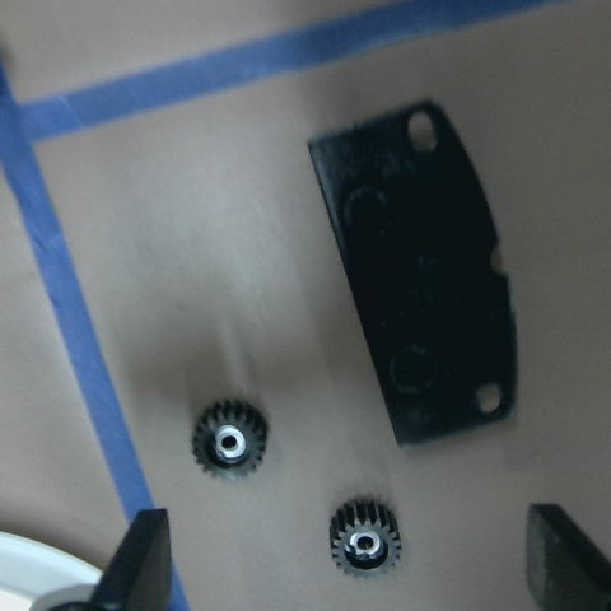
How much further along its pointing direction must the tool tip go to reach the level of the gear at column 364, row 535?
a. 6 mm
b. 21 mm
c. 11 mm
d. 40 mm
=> b. 21 mm
